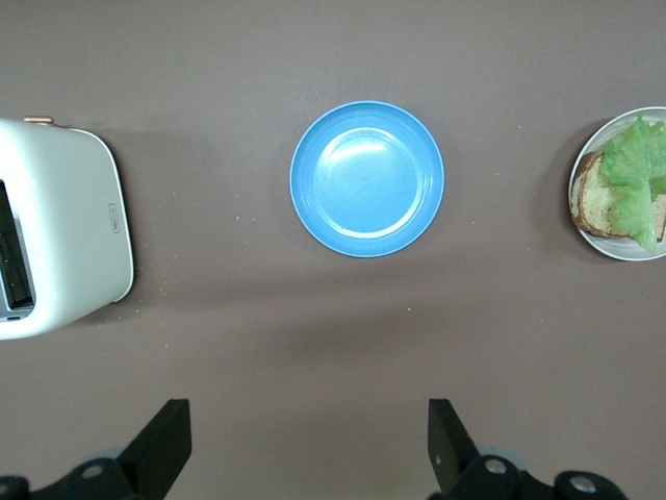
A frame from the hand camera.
The camera's distance to point x=412, y=27 comes out to 50.8 cm.
Looking through the camera, point x=31, y=469 is about 61.8 cm away.
From the viewpoint of this photo, point x=357, y=469 is 61.8 cm away.
Relative to the camera, point x=584, y=363 sits at a depth of 58.7 cm.
Along the camera's viewing axis, point x=465, y=379 is 59.2 cm out.
Point x=546, y=218 sits 55.0 cm from the camera.
A string stretched from point x=412, y=27 to point x=357, y=469 would measure 63.2 cm.
